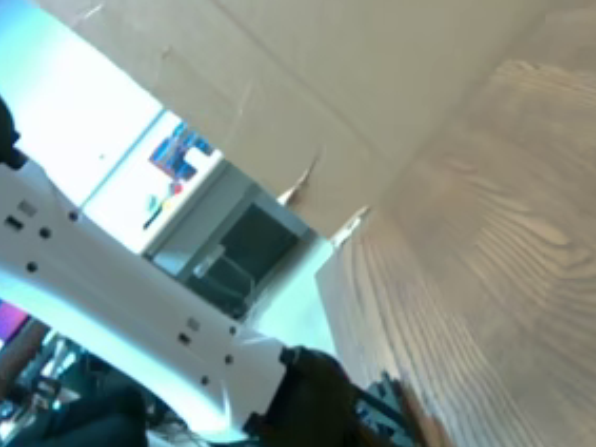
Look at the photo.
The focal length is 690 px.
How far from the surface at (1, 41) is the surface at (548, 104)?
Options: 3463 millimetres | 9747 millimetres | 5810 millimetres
3463 millimetres
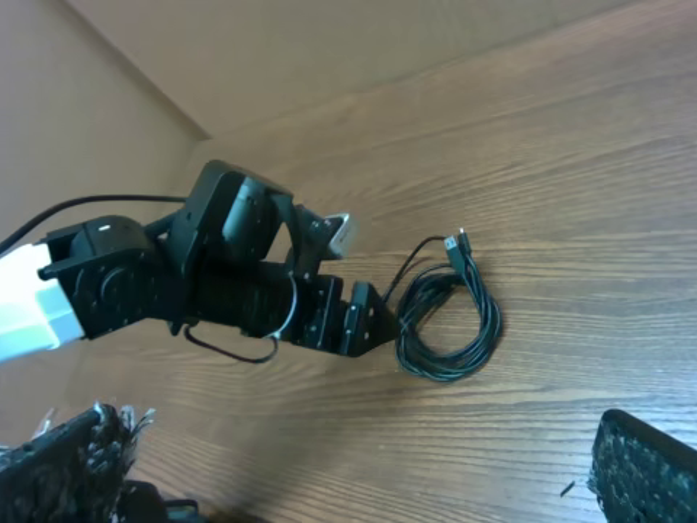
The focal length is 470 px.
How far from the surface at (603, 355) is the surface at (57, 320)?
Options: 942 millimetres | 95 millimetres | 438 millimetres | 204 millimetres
438 millimetres
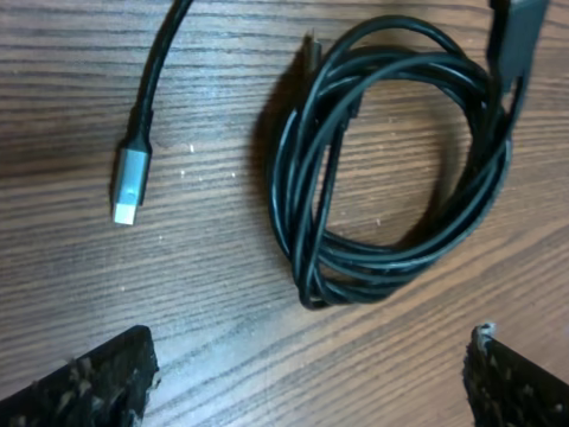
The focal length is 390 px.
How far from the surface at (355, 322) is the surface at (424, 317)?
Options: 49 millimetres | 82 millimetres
49 millimetres
